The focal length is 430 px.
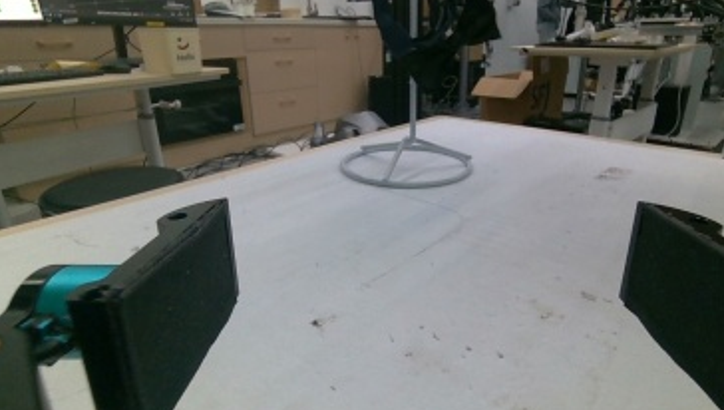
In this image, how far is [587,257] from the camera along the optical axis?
26.6cm

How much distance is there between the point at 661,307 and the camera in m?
0.08

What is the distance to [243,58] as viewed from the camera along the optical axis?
9.107ft

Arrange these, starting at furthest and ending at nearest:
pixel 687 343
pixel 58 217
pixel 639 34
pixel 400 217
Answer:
1. pixel 639 34
2. pixel 58 217
3. pixel 400 217
4. pixel 687 343

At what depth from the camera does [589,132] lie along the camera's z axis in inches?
77.96

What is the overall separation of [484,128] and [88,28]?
2.31 metres

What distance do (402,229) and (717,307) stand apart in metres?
0.25

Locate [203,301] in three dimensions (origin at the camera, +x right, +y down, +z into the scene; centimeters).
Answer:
(-2.9, 1.8, 8.3)

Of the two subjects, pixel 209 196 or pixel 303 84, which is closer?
pixel 209 196

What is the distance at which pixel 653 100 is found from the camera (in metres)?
2.48

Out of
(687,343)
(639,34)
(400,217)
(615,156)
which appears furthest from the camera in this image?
(639,34)

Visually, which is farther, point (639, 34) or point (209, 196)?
point (639, 34)

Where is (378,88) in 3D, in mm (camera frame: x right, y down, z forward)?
(128, -858, 3170)

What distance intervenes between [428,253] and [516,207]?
0.11m

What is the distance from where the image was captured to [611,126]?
1973 millimetres

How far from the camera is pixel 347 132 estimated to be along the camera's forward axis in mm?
2511

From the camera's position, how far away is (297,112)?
3.12 meters

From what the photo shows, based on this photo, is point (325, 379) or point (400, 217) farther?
point (400, 217)

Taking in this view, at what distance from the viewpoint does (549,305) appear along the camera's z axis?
0.730ft

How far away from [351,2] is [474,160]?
11.421 feet

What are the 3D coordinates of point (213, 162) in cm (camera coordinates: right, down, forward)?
(-91.4, -26.6, 272.5)

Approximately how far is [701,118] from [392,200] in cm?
366.0

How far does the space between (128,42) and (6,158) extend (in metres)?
0.65
